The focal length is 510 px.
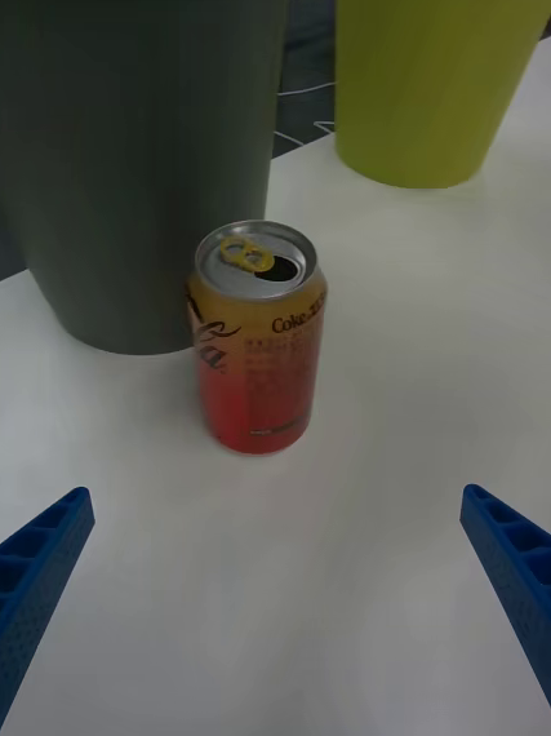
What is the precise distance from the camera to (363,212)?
47.1 cm

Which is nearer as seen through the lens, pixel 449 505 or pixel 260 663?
pixel 260 663

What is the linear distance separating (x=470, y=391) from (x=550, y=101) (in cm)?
50.1

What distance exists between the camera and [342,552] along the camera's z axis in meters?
0.27

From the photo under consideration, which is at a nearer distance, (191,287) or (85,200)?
(191,287)

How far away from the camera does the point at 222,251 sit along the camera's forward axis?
22.5cm

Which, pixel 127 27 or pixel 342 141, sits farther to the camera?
pixel 342 141

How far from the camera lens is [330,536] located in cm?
27.8

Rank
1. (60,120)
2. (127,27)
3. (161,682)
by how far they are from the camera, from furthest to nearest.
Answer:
(161,682) > (60,120) > (127,27)

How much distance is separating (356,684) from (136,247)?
0.803ft

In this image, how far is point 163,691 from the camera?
0.763ft

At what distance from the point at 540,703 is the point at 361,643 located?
0.274 feet

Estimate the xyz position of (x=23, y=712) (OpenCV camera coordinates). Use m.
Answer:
(-0.111, 0.152, 0.227)

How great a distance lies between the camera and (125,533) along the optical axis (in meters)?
0.28

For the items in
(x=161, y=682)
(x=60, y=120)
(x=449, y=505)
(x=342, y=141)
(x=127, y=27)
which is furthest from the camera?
(x=342, y=141)

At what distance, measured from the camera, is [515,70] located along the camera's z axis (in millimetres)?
429

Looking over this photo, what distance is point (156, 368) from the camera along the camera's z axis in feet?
1.14

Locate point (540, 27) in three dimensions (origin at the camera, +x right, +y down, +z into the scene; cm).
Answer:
(22.2, -28.6, 41.2)

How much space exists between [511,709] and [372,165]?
1.458ft

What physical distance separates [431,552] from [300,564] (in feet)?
0.23

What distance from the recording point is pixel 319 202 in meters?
0.48

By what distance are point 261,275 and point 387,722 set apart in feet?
0.68

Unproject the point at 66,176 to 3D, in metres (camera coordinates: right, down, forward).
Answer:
(-0.098, -0.090, 0.234)
